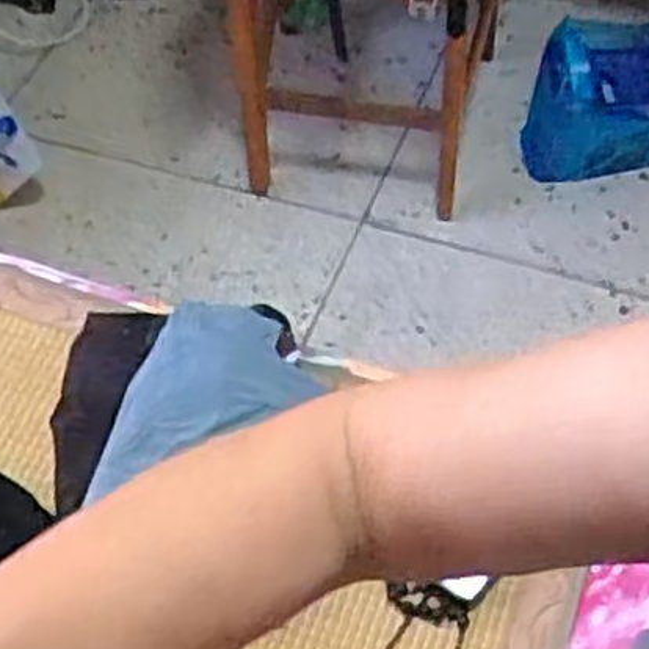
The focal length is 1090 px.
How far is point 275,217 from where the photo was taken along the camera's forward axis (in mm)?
1918

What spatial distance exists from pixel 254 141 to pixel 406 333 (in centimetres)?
47.9

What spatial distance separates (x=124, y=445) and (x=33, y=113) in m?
1.171

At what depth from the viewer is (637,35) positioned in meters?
1.800

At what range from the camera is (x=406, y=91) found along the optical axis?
2.066 metres

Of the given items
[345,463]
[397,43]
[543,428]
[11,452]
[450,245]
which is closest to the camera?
[543,428]

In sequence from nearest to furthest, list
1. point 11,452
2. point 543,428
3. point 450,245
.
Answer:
1. point 543,428
2. point 11,452
3. point 450,245

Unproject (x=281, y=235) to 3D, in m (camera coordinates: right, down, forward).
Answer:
(-0.071, -0.150, 1.887)

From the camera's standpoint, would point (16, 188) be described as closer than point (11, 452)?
No

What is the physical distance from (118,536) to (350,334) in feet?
4.505

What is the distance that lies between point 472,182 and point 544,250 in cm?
18.1

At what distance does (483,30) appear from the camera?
6.625 ft

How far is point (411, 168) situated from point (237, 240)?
0.323 meters

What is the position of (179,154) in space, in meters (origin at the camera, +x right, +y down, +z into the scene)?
(-0.252, -0.299, 1.990)

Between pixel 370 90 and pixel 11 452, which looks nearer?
pixel 11 452

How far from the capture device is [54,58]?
6.780ft

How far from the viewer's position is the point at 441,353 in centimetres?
172.1

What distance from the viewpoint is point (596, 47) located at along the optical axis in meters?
1.787

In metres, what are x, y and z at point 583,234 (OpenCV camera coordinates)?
(0.443, -0.155, 1.841)

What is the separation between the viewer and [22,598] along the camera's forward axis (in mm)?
336

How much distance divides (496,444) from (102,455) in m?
0.681

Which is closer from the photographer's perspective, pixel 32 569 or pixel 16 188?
pixel 32 569

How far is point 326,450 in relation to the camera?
0.380m
